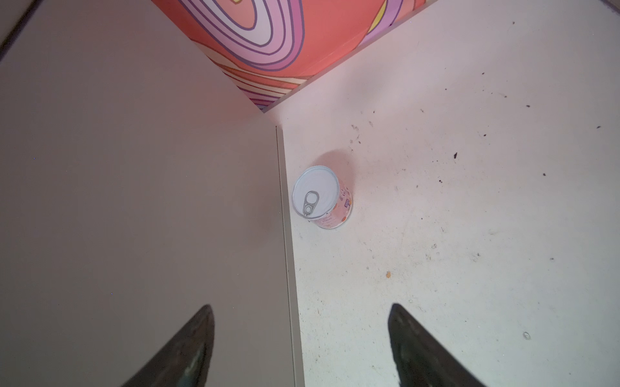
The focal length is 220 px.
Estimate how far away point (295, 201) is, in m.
0.318
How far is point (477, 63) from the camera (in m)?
0.303
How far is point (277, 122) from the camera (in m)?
0.488
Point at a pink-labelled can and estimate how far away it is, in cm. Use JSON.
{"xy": [321, 198], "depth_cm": 29.7}
